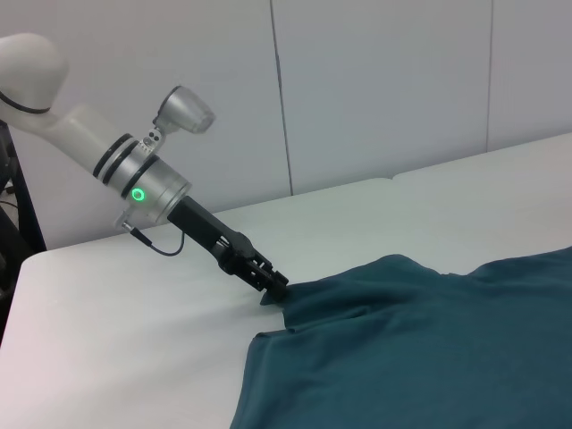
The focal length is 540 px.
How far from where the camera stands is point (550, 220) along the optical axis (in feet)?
2.364

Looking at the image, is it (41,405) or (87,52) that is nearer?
(41,405)

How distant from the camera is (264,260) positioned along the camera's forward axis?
59.0cm

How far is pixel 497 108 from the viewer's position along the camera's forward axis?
101.1 centimetres

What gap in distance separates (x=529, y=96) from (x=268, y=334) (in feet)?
2.469

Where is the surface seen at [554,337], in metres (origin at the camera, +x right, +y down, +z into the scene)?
(0.236, 0.109, 0.491)

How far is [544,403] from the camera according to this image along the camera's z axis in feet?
1.366

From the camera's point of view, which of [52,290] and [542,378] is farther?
[52,290]

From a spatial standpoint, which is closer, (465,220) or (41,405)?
(41,405)

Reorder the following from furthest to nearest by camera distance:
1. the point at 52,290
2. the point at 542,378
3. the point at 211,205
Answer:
the point at 211,205
the point at 52,290
the point at 542,378

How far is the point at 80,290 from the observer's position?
699mm

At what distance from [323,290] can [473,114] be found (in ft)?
1.859

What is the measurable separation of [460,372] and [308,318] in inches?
6.62

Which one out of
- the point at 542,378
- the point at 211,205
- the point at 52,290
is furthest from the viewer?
the point at 211,205

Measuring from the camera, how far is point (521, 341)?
1.607 ft

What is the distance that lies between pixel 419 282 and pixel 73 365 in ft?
1.227

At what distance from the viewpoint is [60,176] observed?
2.669ft

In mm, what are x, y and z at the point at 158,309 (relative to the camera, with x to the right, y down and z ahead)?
(-155, 109, 632)

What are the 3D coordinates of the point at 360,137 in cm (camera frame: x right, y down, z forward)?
(12.0, -13.7, 94.3)

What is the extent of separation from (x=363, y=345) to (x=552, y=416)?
0.170m

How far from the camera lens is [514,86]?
3.294 ft

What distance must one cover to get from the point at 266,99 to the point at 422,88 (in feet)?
0.921

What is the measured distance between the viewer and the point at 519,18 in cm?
95.2
